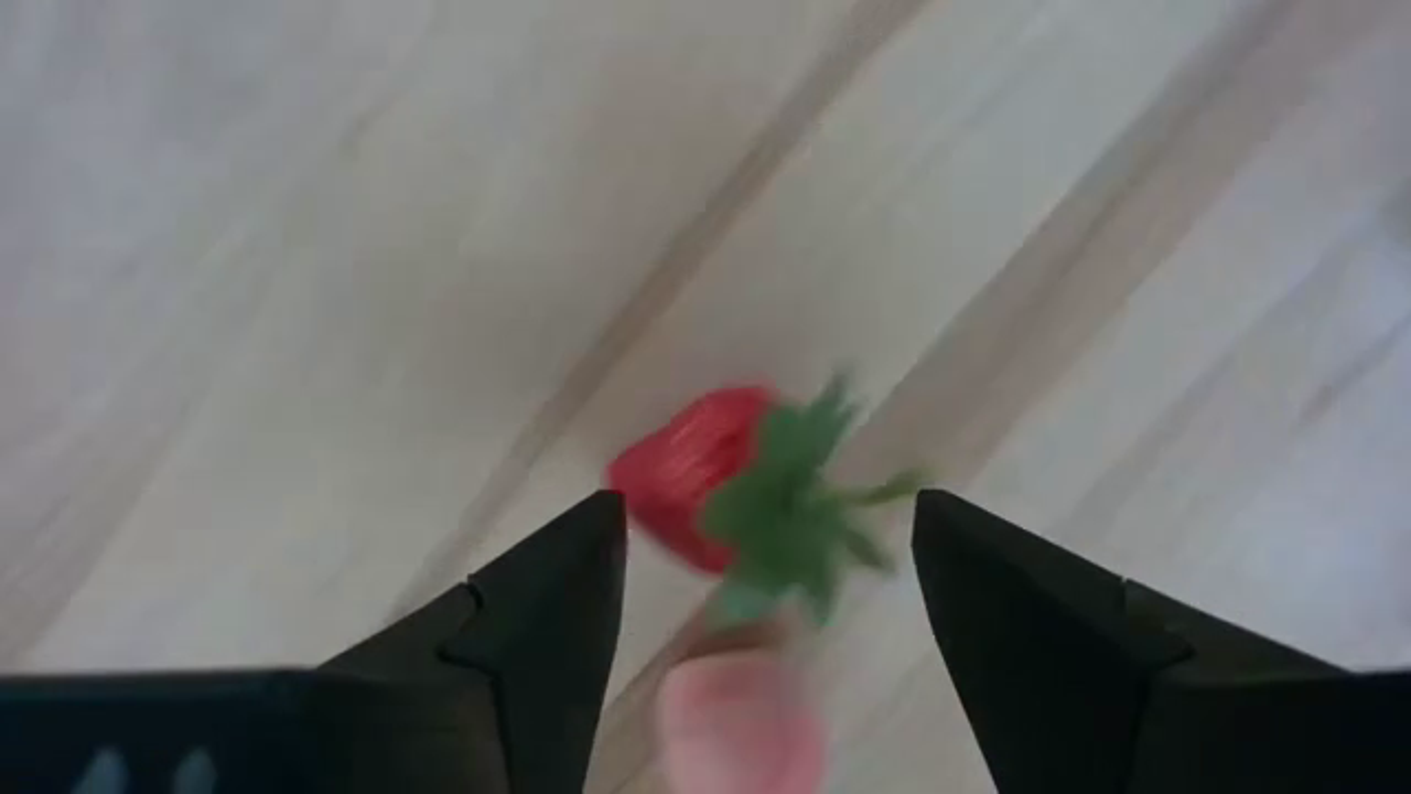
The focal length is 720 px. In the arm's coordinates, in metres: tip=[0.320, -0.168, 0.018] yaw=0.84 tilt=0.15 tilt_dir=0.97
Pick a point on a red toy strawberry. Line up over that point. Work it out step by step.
Red toy strawberry: at (719, 477)
Where the gripper would land: (754, 479)
Gap right in the picture ≈ -0.006 m
Gap up in the picture ≈ 0.001 m
Picture right, in the arm's axes = (cos(yaw), sin(yaw)) = (cos(0.84), sin(0.84)) = (0.667, 0.745)
Picture up, in the arm's axes = (-sin(yaw), cos(yaw)) = (-0.745, 0.667)
Move = gap right * picture right + gap up * picture up = -0.006 * (0.667, 0.745) + 0.001 * (-0.745, 0.667) = (-0.005, -0.004) m
Target = tip + move = (0.320, -0.168) + (-0.005, -0.004) = (0.315, -0.172) m
Distance to move = sqrt((-0.005)^2 + (-0.004)^2) = 0.006 m
Lined up to begin with (within 0.02 m)? 0.006 < 0.02, so yes
